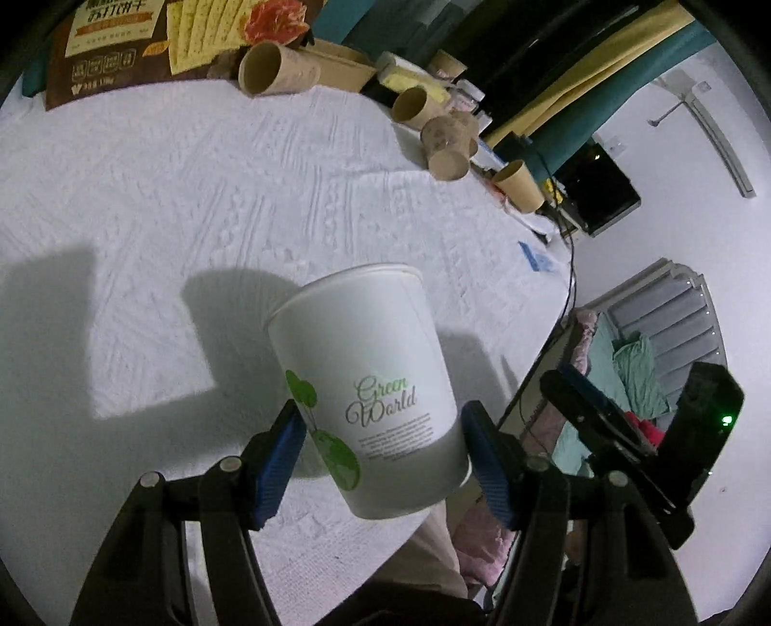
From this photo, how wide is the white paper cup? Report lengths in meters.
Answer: 0.053 meters
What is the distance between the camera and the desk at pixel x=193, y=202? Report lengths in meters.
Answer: 0.155 meters
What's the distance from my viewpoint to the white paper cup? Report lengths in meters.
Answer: 0.086 meters
